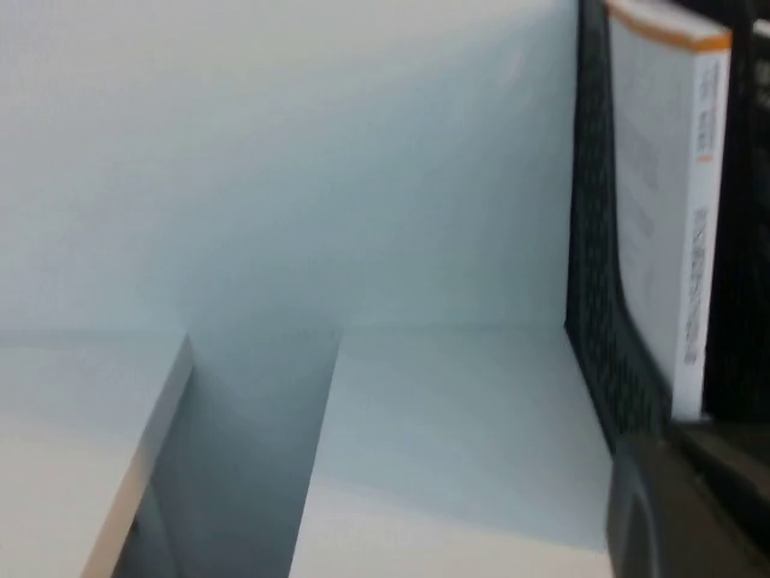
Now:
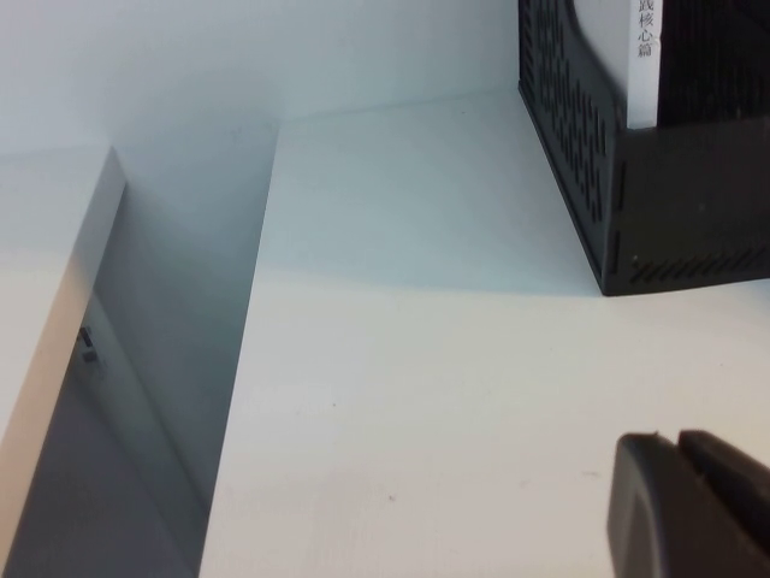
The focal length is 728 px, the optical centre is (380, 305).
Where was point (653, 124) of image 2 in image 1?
[697, 416]
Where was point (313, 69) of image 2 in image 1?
[380, 290]
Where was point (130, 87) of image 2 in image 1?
[215, 288]
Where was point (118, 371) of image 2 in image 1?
[152, 550]
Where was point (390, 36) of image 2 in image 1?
[452, 270]
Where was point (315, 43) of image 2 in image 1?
[385, 269]
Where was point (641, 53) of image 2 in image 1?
[687, 361]
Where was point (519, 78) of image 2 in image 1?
[565, 319]
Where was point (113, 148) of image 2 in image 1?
[188, 336]
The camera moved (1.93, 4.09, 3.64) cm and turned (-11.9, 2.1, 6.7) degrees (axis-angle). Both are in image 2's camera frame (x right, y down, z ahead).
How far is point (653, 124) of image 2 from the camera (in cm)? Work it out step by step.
In image 1: (697, 416)
Lens distortion: small
With the camera's turn undone = (697, 416) rotated by (11.9, -2.1, -6.7) degrees = (666, 228)
Parallax in y = 228 - 124 = 104 px
Pixels from centre = 228 - 305 = -77 px
Depth = (focal length * move down - pixels from centre * move ahead) / parallax = (728 * 4.09 - (-77) * 3.64) / 104 = (2977.52 - (-280.28)) / 104 = 3257.8 / 104 = 31.3 cm
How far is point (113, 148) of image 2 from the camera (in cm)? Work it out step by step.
In image 1: (188, 336)
Lens distortion: small
With the camera's turn undone = (188, 336) rotated by (11.9, -2.1, -6.7) degrees = (153, 208)
Parallax in y = 208 - 148 = 60 px
Pixels from centre = 208 - 305 = -97 px
Depth = (focal length * move down - pixels from centre * move ahead) / parallax = (728 * 4.09 - (-97) * 3.64) / 60 = (2977.52 - (-353.08)) / 60 = 3330.6 / 60 = 55.5 cm
